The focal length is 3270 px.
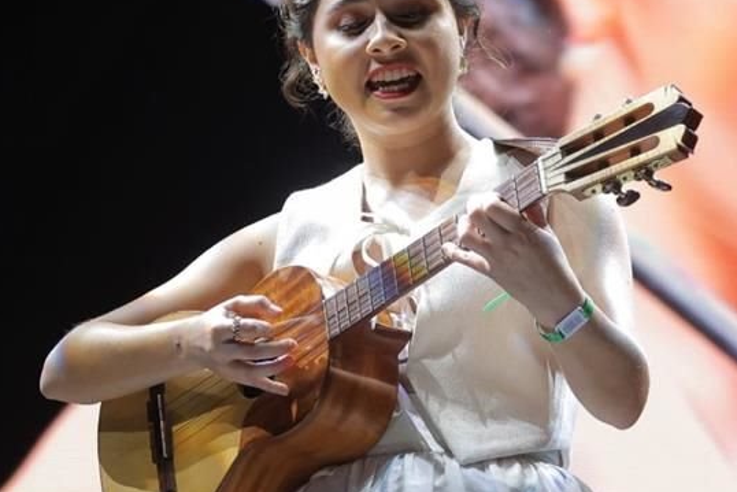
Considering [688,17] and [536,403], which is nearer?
[536,403]

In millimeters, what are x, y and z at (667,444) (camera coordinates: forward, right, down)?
(6252, 574, 381)

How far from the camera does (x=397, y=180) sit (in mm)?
4418

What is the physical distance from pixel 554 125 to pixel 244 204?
0.66 meters

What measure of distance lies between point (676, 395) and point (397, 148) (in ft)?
6.87

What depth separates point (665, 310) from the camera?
6.49 metres

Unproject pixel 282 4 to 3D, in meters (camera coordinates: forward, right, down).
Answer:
(4.66, -0.12, -0.34)

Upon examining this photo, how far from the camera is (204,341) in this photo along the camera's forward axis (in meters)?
4.06

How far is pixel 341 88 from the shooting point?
4306 millimetres

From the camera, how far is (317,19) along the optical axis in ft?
14.5

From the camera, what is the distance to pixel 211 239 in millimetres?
6694

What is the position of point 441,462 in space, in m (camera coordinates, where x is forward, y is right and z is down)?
(3.97, 0.09, 0.26)

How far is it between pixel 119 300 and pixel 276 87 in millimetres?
592

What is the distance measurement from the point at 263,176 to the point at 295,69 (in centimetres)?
188

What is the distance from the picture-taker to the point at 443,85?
4.29 m

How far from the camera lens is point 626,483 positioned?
6170mm

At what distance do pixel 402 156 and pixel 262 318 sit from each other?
1.25 feet

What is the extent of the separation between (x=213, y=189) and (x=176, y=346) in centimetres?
257

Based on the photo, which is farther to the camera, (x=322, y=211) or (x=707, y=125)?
(x=707, y=125)

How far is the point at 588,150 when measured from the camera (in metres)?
3.64

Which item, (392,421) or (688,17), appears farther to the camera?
(688,17)
